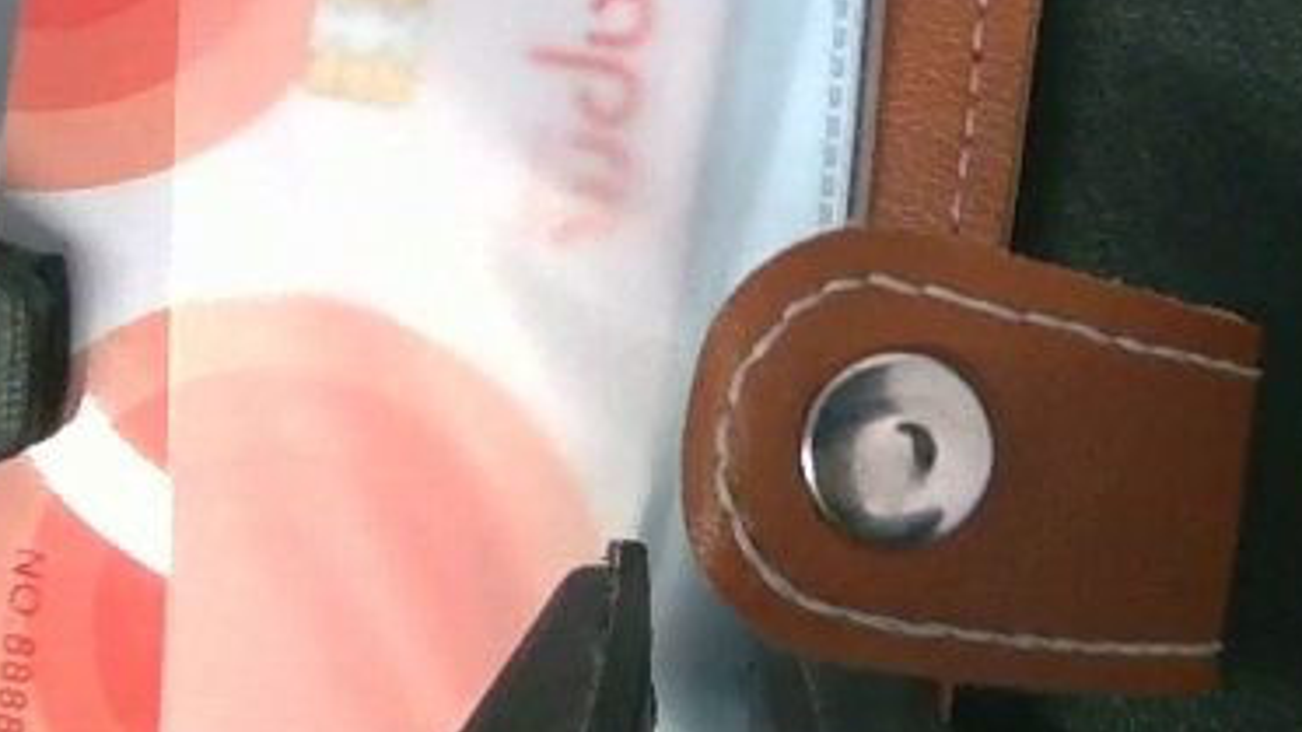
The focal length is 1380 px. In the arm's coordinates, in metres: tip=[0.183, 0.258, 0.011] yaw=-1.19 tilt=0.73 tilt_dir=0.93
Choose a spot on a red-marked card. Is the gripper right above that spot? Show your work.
Red-marked card: pixel (355, 148)
Where the gripper would land: (704, 639)
Offset right in the picture ≈ -0.023 m
Offset up in the picture ≈ 0.034 m
Picture right, in the arm's axes = (cos(yaw), sin(yaw)) = (cos(-1.19), sin(-1.19)) = (0.372, -0.928)
Picture up, in the arm's axes = (-sin(yaw), cos(yaw)) = (0.928, 0.372)
Move = offset right × picture right + offset up × picture up = -0.023 × (0.372, -0.928) + 0.034 × (0.928, 0.372) = (0.023, 0.034) m
Target = tip + move = (0.183, 0.258) + (0.023, 0.034) = (0.206, 0.292) m
Distance to move = √(0.023² + 0.034²) = 0.041 m
Lined up (within 0.02 m)? 0.041 ≥ 0.02, so no
